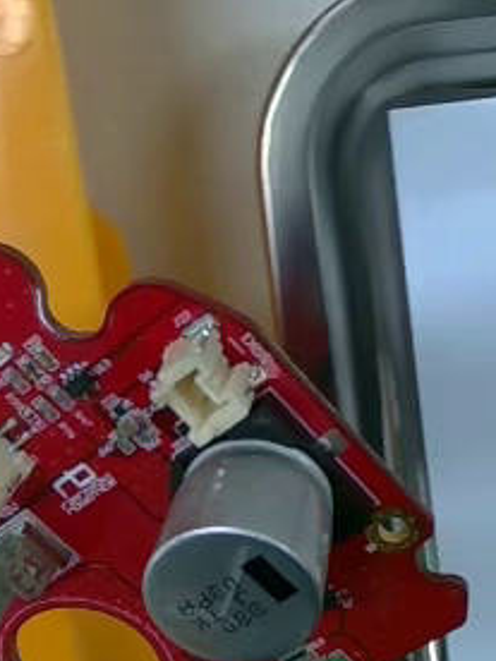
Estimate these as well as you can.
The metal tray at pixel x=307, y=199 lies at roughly 19.3 cm from the camera.
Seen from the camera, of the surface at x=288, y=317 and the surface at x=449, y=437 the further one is the surface at x=449, y=437.
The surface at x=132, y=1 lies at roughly 21.7 cm from the camera.
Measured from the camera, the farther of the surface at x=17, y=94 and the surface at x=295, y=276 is the surface at x=295, y=276.
